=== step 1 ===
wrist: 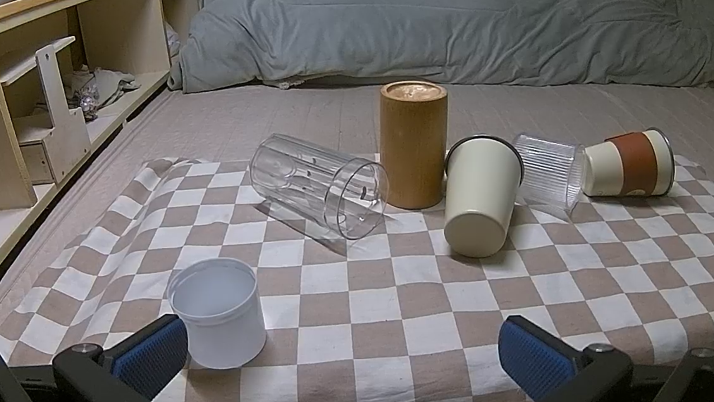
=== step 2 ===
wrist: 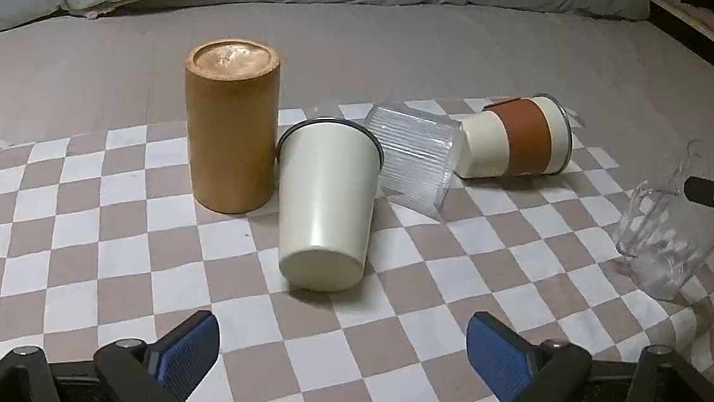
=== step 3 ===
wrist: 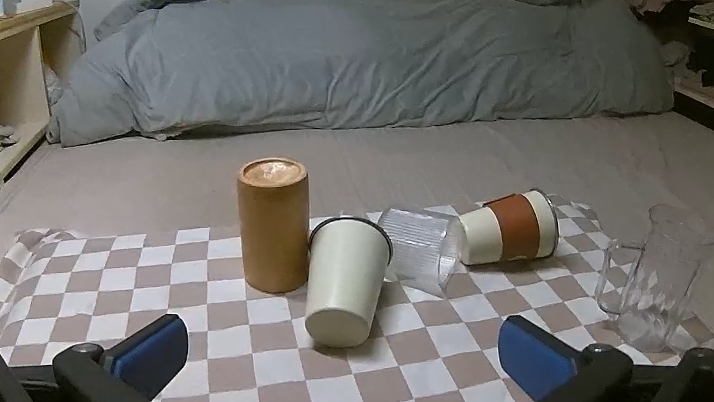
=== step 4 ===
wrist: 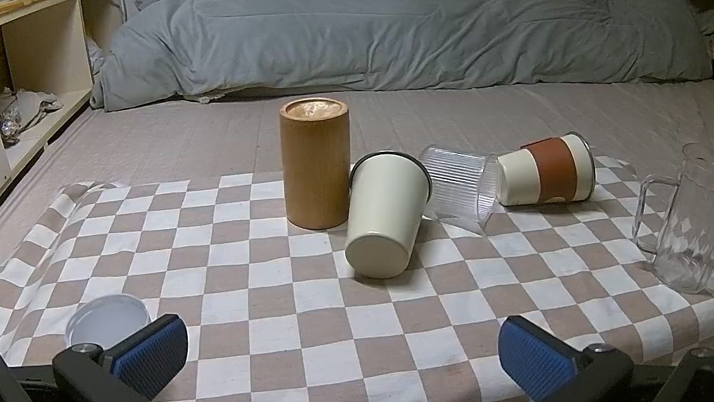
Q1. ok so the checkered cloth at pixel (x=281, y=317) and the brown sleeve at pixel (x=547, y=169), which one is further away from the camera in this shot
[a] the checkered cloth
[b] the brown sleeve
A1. [b]

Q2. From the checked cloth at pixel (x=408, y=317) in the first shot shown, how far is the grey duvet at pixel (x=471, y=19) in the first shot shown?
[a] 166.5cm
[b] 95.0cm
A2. [b]

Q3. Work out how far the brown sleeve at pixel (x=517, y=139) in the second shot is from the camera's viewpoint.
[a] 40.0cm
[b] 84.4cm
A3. [a]

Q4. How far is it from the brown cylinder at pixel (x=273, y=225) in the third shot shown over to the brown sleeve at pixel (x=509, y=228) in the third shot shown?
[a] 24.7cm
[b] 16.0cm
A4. [a]

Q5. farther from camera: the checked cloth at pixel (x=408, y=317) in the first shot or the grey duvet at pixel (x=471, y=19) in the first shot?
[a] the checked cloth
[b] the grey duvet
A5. [b]

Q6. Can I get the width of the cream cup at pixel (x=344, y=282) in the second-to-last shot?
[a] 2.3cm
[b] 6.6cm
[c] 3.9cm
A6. [b]

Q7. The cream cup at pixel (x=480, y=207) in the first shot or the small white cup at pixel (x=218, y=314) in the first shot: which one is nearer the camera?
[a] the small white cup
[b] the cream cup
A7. [a]

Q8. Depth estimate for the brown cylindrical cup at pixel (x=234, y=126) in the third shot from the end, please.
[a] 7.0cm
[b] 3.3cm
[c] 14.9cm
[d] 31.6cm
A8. [d]

